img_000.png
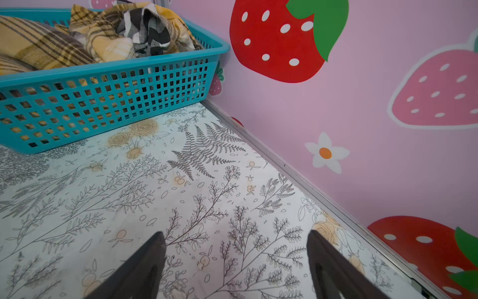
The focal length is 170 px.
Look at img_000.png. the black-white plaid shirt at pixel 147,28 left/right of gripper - left
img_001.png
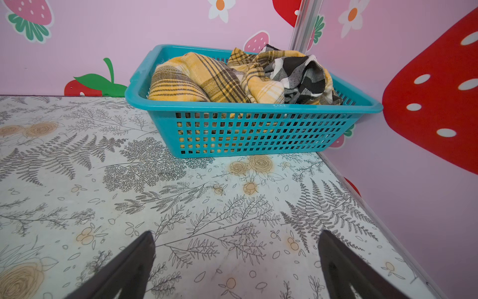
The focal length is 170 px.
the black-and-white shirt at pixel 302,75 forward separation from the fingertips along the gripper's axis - 192 mm
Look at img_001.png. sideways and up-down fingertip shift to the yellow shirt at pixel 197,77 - left: 52 mm and up: 61 mm
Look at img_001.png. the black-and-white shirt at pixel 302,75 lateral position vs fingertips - right: 98 mm
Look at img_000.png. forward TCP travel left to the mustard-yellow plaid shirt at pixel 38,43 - 173 mm
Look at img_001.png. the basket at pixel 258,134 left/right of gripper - right
